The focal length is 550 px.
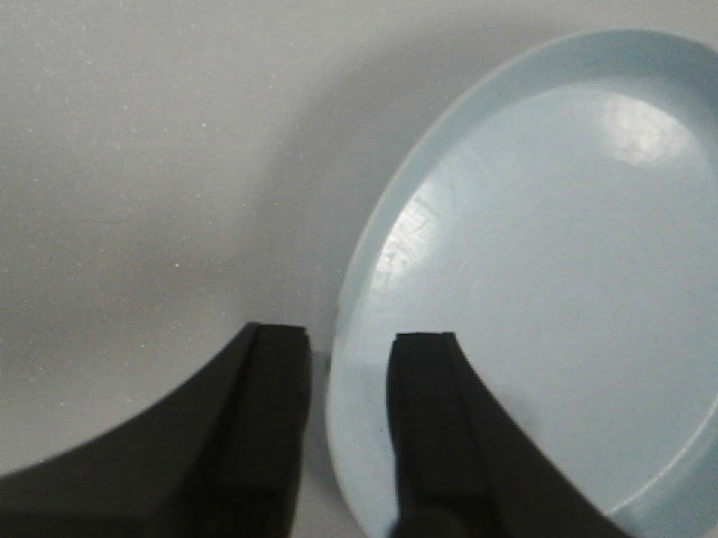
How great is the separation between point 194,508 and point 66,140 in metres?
0.113

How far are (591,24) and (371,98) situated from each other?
80 mm

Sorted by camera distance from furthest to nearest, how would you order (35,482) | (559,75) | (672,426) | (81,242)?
(672,426) > (559,75) > (81,242) > (35,482)

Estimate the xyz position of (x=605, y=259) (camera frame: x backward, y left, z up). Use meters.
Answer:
(-0.191, -0.085, -0.005)

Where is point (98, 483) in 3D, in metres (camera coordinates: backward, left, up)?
(-0.064, 0.030, -0.028)

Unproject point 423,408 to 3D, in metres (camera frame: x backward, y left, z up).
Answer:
(-0.088, -0.010, -0.026)

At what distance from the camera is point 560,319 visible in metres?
0.189

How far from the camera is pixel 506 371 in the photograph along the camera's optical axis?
0.607ft

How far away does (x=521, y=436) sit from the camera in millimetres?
83

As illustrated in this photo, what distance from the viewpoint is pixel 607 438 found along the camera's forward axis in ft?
0.661

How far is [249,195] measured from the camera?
15.9cm

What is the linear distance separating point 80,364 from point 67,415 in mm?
14

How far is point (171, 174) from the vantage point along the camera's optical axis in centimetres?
15.3

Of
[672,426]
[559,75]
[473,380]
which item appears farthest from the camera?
[672,426]

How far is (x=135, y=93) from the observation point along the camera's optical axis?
0.148m

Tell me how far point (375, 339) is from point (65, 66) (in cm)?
11.4

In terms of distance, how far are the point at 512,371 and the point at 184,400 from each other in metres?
0.130

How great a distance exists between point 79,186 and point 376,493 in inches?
4.87

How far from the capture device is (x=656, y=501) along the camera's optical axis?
8.22 inches

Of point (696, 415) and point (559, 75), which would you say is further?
point (696, 415)

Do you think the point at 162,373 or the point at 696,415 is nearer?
the point at 162,373

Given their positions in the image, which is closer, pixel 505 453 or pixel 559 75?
pixel 505 453

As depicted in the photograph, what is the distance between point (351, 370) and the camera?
0.554 feet
